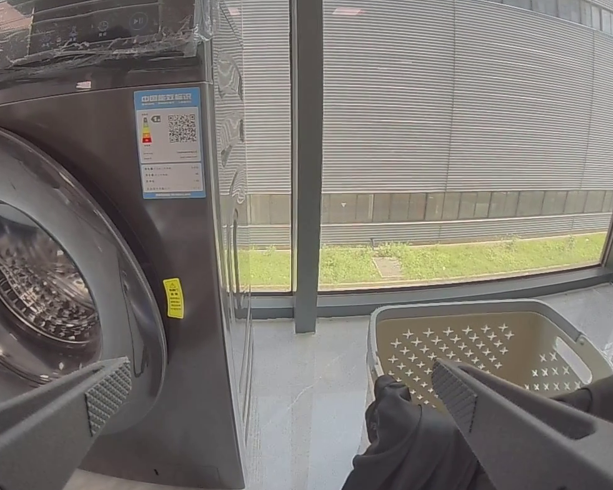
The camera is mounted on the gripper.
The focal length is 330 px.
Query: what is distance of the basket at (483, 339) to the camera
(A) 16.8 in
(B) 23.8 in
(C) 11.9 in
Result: B
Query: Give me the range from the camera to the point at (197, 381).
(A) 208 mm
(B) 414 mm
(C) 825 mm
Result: B
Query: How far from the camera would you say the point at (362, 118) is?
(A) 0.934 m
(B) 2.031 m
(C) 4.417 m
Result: A
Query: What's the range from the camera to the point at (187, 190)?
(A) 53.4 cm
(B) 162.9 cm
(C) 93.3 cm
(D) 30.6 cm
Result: D
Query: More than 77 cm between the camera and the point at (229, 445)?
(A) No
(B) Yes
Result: A
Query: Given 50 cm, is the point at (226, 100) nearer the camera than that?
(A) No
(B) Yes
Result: B
